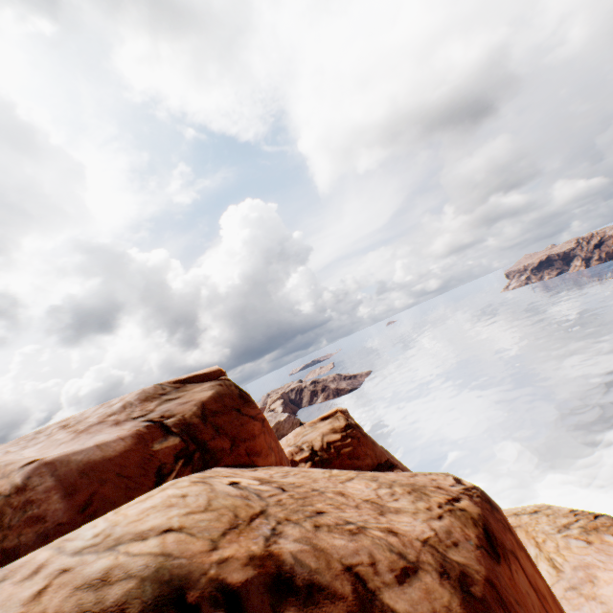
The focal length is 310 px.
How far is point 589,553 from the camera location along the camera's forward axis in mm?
11594

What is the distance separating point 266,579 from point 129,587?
1506 millimetres

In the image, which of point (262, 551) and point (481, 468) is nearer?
point (262, 551)

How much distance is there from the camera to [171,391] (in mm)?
12781

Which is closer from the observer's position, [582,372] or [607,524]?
[607,524]

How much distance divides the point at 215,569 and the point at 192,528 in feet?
3.26

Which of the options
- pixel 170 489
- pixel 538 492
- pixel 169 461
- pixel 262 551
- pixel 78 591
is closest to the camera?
pixel 78 591

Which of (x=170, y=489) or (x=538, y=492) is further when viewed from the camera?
(x=538, y=492)

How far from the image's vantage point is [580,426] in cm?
4334

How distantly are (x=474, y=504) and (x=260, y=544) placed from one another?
618 centimetres

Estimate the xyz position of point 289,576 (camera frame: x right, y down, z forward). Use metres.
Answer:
(-0.21, 3.40, 3.87)

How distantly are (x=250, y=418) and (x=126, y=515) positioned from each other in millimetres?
7731

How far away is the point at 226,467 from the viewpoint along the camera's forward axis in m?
9.20

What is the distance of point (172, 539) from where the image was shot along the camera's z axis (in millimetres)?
4047

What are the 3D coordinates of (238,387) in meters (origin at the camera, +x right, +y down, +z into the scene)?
(-3.20, 3.79, 14.34)

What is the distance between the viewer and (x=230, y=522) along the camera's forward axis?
487 cm

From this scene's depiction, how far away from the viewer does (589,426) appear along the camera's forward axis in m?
42.6

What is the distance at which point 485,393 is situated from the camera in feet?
222

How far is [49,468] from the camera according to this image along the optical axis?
6930mm

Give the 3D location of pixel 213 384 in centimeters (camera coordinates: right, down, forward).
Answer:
(-420, 351, 1378)

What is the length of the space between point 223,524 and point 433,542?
370 cm

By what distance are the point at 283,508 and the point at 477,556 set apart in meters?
3.58

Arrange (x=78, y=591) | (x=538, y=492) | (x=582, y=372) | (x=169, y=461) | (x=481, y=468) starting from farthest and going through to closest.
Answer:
(x=582, y=372), (x=481, y=468), (x=538, y=492), (x=169, y=461), (x=78, y=591)
